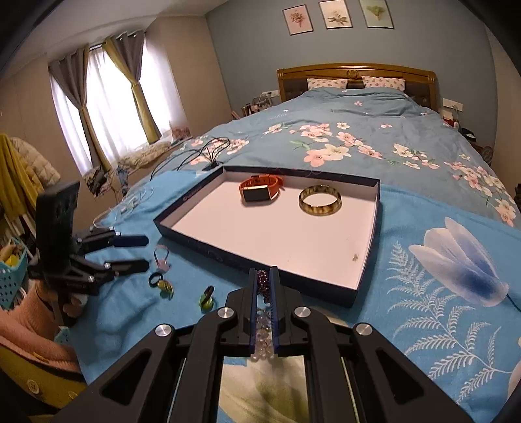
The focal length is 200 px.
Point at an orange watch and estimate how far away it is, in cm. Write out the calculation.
Location: (261, 187)
Endpoints: (239, 189), (281, 186)
Size in pixels = √((281 - 239)² + (189 - 186)²) = 42 px
True size ≈ 6.8 cm
Distance = focal length × true size / size in pixels = 200 × 6.8 / 42 = 32.4 cm
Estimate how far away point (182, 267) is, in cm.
23.9
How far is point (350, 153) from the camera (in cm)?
53.1
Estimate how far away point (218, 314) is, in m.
0.076
